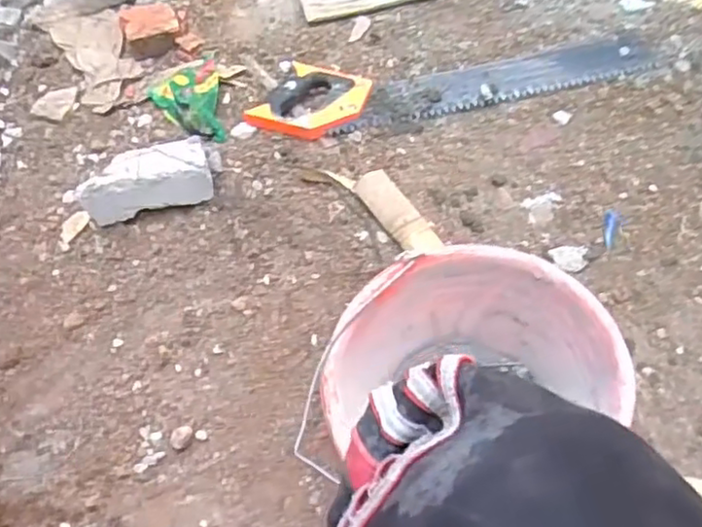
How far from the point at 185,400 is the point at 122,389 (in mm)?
70

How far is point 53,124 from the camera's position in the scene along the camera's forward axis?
33.98 inches

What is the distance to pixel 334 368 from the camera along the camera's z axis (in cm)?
54.7

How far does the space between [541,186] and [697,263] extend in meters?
0.190

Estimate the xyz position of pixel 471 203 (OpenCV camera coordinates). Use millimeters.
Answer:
(142, -70, 776)

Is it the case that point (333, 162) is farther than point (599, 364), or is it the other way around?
point (333, 162)

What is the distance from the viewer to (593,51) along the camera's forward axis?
88.0cm

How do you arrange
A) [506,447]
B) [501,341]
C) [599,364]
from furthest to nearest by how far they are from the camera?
1. [501,341]
2. [599,364]
3. [506,447]

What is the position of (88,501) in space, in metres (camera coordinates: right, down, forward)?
(-0.255, 0.231, 0.640)

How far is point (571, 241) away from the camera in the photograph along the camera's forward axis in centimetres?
74.4

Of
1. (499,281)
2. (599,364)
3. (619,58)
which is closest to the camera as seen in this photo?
(599,364)

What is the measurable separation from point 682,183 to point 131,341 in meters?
0.664

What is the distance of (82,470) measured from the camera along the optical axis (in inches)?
25.84

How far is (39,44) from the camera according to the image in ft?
3.060

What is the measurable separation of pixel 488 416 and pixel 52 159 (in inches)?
30.66

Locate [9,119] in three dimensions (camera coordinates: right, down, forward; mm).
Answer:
(-453, -191, 873)

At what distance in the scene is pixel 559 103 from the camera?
85.1cm

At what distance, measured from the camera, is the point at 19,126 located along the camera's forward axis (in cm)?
86.4

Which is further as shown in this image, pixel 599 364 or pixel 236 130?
pixel 236 130

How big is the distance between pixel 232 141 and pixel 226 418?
35.6cm

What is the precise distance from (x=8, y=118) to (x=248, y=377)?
1.633ft

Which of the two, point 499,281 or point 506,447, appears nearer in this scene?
point 506,447

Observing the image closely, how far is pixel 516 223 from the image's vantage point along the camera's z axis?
75.9 cm
